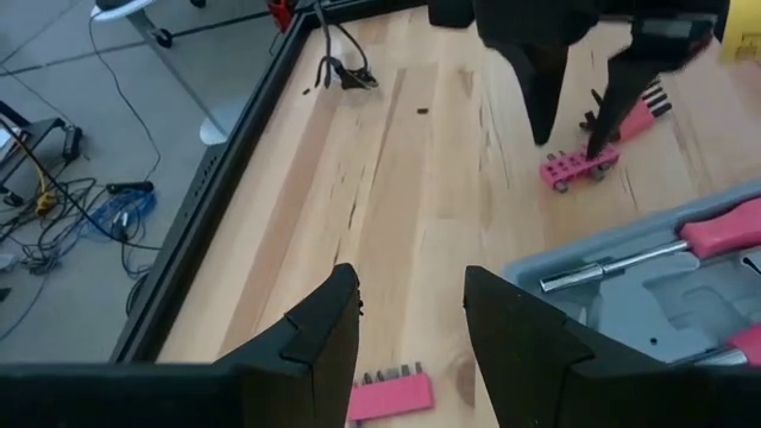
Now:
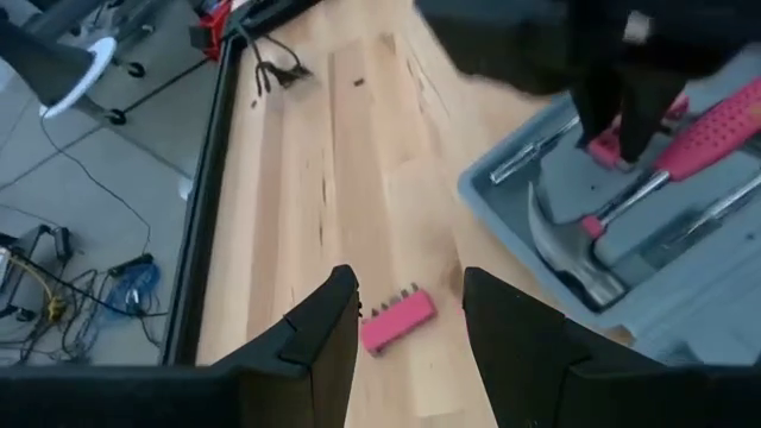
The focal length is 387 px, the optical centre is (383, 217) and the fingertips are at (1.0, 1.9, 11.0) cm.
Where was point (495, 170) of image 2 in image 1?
[546, 276]
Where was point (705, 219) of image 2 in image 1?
out of view
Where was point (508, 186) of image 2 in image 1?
[556, 298]
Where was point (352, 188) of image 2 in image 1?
[383, 224]
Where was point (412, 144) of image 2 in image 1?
[460, 203]
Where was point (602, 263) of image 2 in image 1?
out of view
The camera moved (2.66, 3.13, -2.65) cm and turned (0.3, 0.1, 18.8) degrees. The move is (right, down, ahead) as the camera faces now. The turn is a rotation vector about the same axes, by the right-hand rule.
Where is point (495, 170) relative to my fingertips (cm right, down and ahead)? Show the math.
Same point in image 1: (546, 276)
Lens distortion: small
Without the rotation = (546, 276) rotated by (-0.3, -0.1, -18.8) degrees = (556, 222)
Shift in x = 556 - 495 = 61 px
Pixels from centre = 556 - 383 = 173 px
Depth = (focal length * move right - pixels from centre * move ahead) / shift = (387 * 2.66 - 173 * (-2.65)) / 61 = (1029.42 - (-458.45)) / 61 = 1487.87 / 61 = 24.4 cm
Right of the camera = (x - centre x) * depth / focal length = (495 - 383) * 24.4 / 387 = 7.1 cm
Down from the camera = (y - centre y) * depth / focal length = (170 - 217) * 24.4 / 387 = -3.0 cm
From the fingertips = (right, down, depth) - fingertips = (7.1, -3.0, 24.4) - (1.0, 1.9, 11.0) = (6.1, -4.9, 13.4) cm
If I closed now, would that point be between the fingertips? no
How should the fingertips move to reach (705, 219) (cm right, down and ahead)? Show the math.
Same point in image 1: out of view, so can't triangulate
Depth: about 17.8 cm
Right of the camera: about 15.1 cm
Down from the camera: about 0.1 cm
From the fingertips = (right, down, depth) - fingertips = (15.1, 0.1, 17.8) - (1.0, 1.9, 11.0) = (14.1, -1.8, 6.8) cm
If I closed now, would that point be between the fingertips? no
